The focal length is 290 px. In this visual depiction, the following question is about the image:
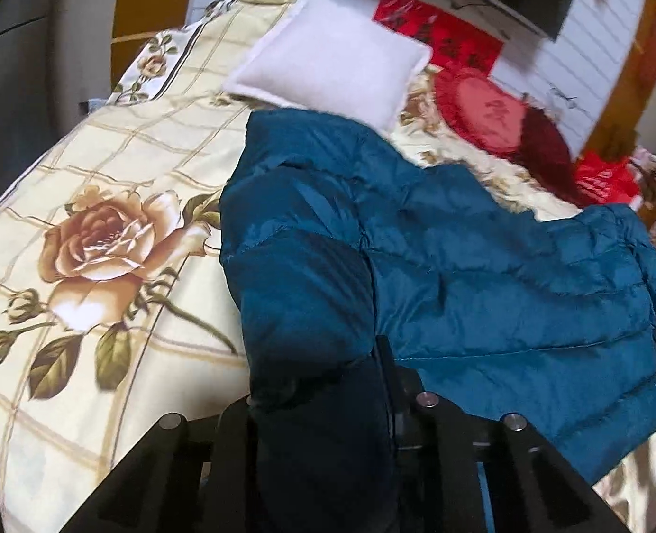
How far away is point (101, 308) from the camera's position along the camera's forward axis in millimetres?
179

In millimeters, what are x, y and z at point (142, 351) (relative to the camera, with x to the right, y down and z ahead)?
(-128, 57, 166)

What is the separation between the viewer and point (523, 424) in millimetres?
59

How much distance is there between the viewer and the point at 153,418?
0.465 ft

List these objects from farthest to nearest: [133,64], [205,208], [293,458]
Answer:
[133,64] → [205,208] → [293,458]

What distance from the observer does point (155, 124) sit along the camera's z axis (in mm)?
367

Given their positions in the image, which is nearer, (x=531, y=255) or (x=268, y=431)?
(x=268, y=431)

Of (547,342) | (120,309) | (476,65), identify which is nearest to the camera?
(547,342)

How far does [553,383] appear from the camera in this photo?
0.460 feet

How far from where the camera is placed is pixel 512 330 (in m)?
0.155

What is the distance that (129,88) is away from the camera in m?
0.488

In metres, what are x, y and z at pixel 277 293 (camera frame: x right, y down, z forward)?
(-0.021, 0.011, 0.116)

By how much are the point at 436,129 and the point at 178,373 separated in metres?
0.941

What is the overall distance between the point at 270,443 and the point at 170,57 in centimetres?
81.9

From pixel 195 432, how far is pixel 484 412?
5.65 inches

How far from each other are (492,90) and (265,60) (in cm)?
81.3

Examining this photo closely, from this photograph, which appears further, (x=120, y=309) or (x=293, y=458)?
(x=120, y=309)

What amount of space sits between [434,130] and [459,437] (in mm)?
936

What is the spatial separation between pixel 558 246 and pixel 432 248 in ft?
0.604

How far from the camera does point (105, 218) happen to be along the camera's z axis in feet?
0.774

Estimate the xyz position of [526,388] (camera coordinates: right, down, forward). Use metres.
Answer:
(0.121, 0.075, 0.138)

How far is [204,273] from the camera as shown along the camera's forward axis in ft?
0.745

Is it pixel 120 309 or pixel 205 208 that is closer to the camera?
pixel 120 309
